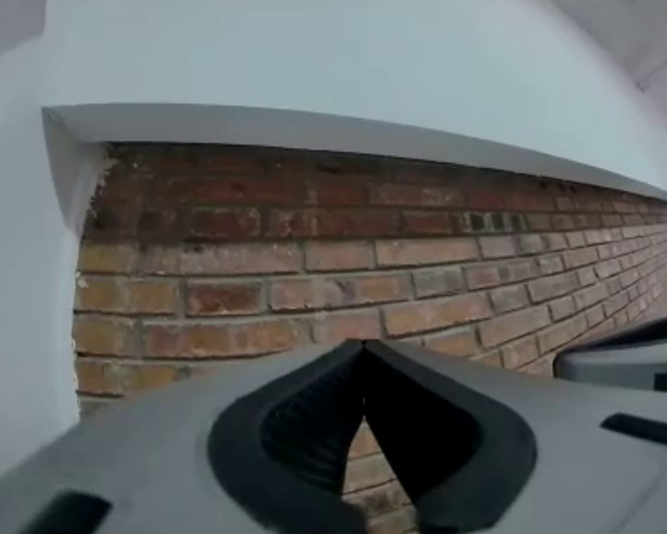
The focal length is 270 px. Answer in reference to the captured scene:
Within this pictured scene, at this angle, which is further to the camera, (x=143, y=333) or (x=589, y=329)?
(x=589, y=329)

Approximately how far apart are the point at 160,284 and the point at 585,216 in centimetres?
113.7

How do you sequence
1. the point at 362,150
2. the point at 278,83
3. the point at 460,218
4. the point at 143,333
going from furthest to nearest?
the point at 460,218 → the point at 362,150 → the point at 143,333 → the point at 278,83

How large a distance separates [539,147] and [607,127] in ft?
2.051

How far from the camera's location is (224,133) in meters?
0.347

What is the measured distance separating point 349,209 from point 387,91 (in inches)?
8.25

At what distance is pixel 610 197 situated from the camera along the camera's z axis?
76.1 centimetres

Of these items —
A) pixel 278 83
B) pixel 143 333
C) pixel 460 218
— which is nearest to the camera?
pixel 278 83

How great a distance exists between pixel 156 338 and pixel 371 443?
34.8 cm

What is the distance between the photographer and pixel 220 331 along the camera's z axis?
1.260 feet

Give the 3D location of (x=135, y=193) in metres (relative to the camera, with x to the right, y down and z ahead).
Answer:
(-0.326, -0.104, 0.382)

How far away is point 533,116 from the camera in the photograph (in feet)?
1.476

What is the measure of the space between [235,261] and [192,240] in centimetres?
7.5

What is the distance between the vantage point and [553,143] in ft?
1.481

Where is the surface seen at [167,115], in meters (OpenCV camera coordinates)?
(-0.224, -0.187, 0.290)

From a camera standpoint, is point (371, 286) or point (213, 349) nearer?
point (213, 349)

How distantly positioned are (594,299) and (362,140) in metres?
0.813

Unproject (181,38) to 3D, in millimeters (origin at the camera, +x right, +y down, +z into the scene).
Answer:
(-232, -313, 277)

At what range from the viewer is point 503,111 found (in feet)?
1.372

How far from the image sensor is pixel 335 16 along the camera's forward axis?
1.148ft

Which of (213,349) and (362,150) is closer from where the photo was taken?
(213,349)

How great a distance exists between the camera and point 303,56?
0.321m

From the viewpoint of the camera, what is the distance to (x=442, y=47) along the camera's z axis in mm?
407
